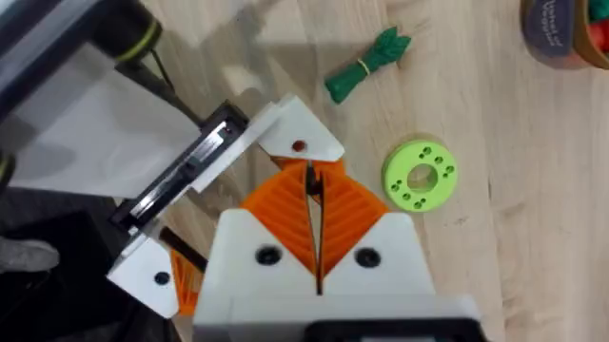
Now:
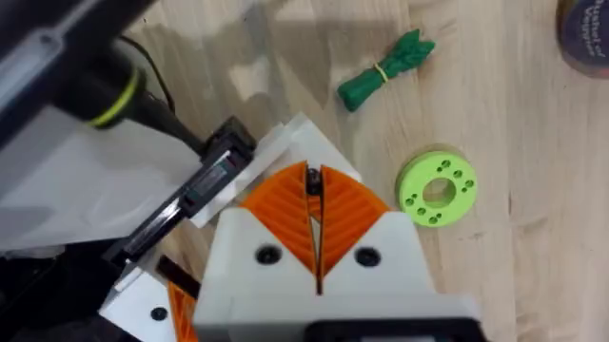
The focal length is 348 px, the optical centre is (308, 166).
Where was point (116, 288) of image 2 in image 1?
[122, 254]
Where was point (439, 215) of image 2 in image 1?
[423, 200]
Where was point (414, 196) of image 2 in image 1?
[399, 182]
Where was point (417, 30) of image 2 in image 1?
[394, 27]
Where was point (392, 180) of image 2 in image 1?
[378, 167]
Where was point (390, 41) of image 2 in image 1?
[371, 38]
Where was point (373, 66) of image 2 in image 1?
[356, 61]
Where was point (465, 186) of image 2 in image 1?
[446, 172]
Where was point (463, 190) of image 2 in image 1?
[445, 175]
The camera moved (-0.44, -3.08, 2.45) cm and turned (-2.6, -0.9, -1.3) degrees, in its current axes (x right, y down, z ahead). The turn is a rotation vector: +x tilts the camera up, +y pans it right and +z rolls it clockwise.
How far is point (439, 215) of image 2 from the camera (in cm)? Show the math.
Same point in image 1: (423, 200)
Lens distortion: small
With the camera's turn undone = (423, 200) rotated by (2.6, 0.9, 1.3) degrees = (428, 187)
Parallax in y = 187 − 215 = -28 px
Pixels from centre = 187 − 166 = 21 px
Depth = (focal length × move down − pixels from centre × move ahead) ÷ parallax = (348 × (-3.08) − 21 × 2.45) ÷ (-28) = (-1071.84 − 51.45) ÷ (-28) = -1123.29 ÷ (-28) = 40.1 cm
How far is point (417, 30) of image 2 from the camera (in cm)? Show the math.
Same point in image 1: (394, 27)
Lens distortion: small
With the camera's turn undone = (394, 27) rotated by (2.6, 0.9, 1.3) degrees = (405, 10)
Parallax in y = 10 − 30 = -20 px
Pixels from centre = 10 − 166 = -156 px
Depth = (focal length × move down − pixels from centre × move ahead) ÷ parallax = (348 × (-3.08) − (-156) × 2.45) ÷ (-20) = (-1071.84 − (-382.2)) ÷ (-20) = -689.64 ÷ (-20) = 34.5 cm
